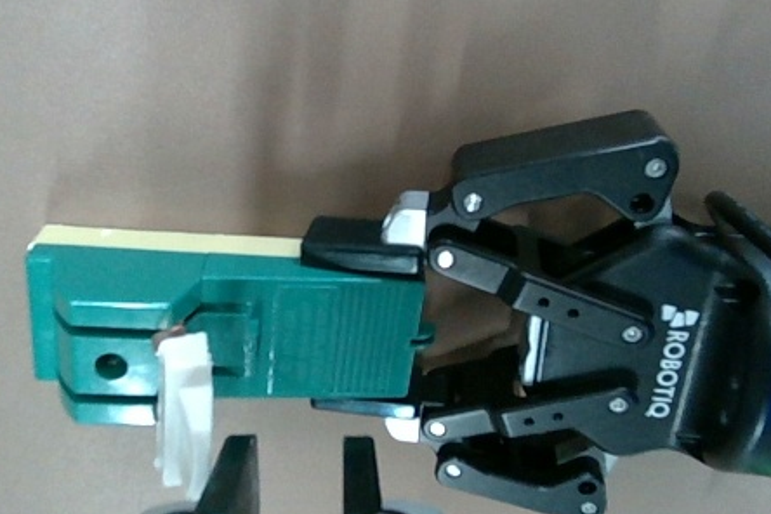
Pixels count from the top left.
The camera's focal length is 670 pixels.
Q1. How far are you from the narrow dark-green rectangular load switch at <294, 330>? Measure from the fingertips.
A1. 5.1 cm

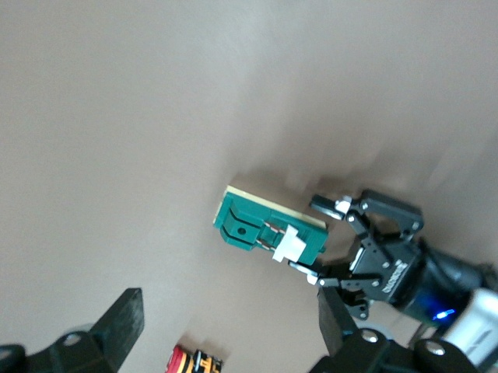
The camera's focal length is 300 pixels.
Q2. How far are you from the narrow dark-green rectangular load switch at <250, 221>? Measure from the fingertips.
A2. 13.5 cm

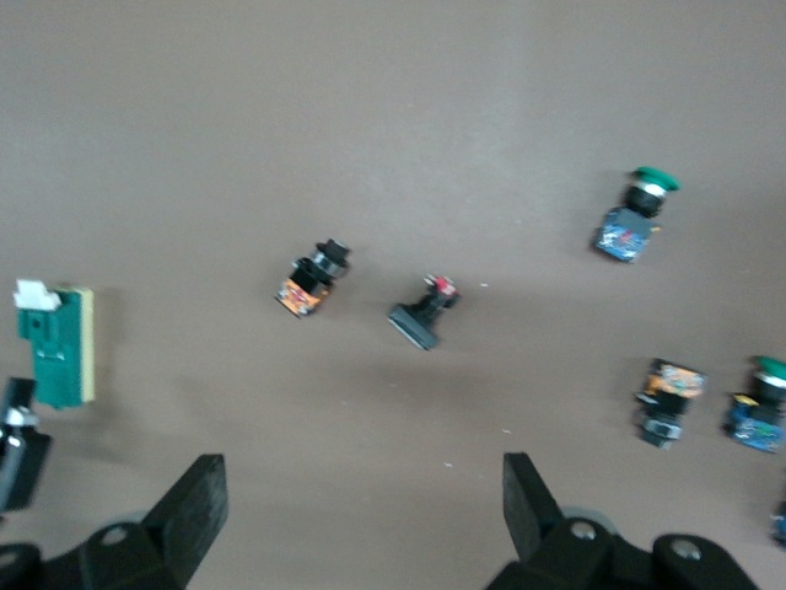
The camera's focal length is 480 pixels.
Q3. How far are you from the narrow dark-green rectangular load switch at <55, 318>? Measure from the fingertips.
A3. 43.2 cm

